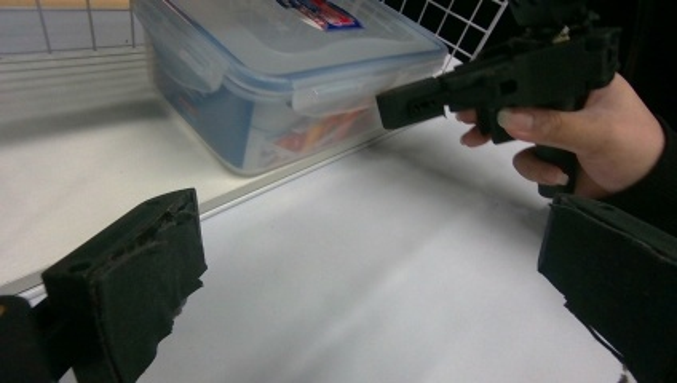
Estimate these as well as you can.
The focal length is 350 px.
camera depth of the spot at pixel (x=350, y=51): 208mm.
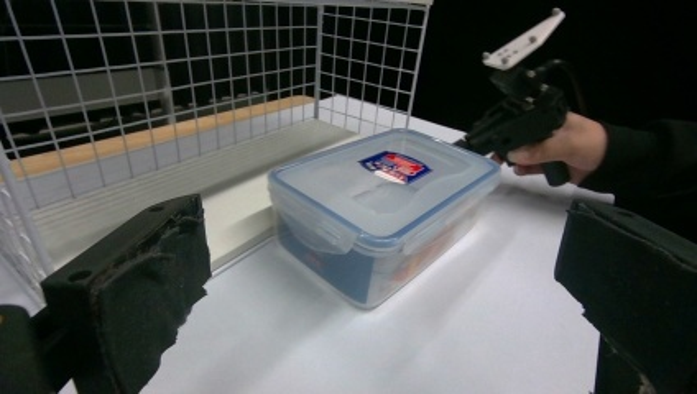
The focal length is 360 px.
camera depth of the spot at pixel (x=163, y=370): 202mm.
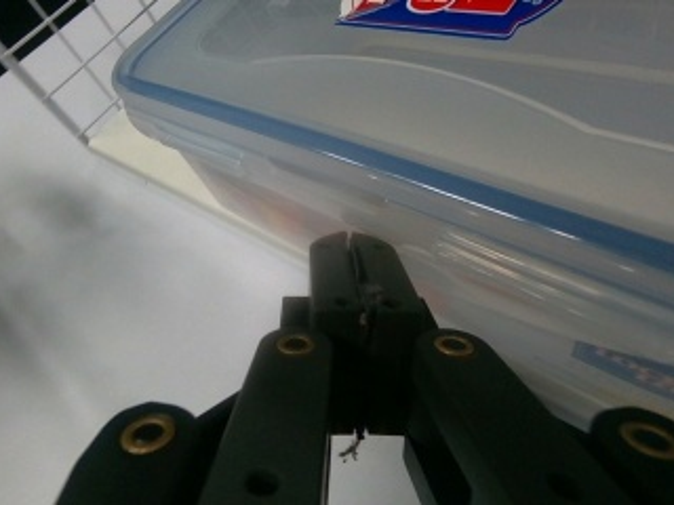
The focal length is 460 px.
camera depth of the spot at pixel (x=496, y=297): 95mm.
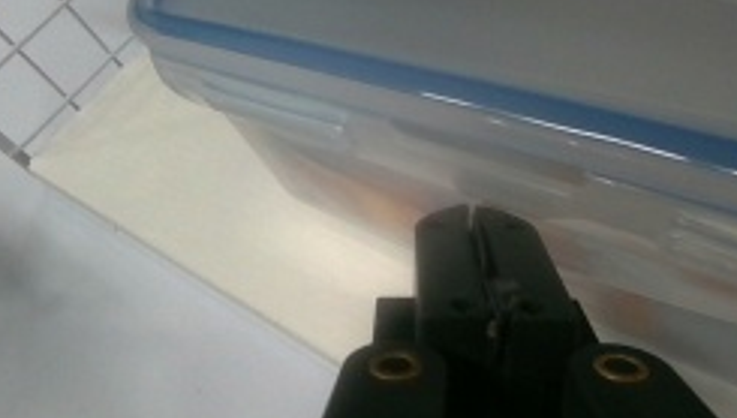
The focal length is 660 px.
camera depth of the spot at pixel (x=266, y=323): 185mm.
